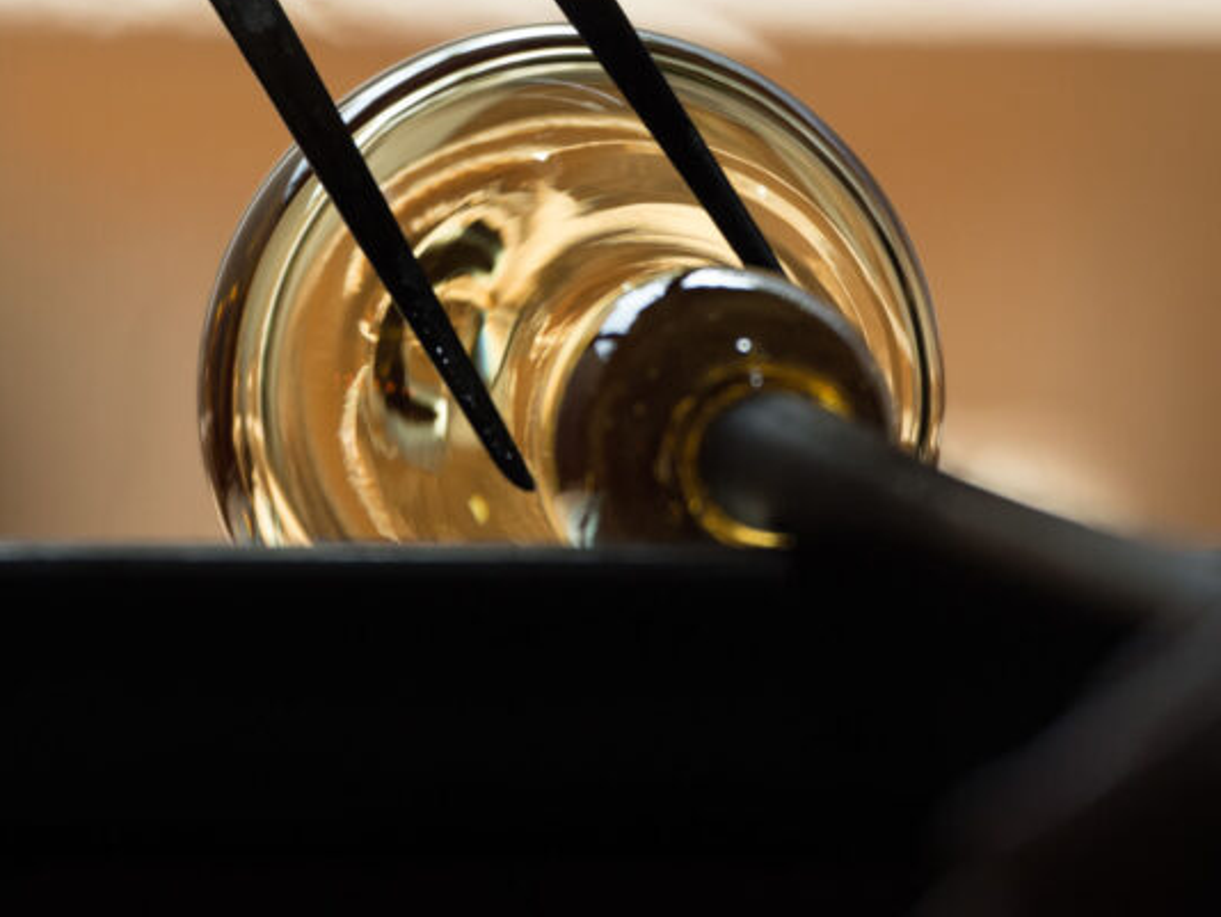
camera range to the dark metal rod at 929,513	13 inches
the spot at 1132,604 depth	12 inches
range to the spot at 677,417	17 inches
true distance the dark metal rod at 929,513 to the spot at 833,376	5 inches
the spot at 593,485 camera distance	18 inches
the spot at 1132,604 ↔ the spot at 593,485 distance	6 inches
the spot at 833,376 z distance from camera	18 inches
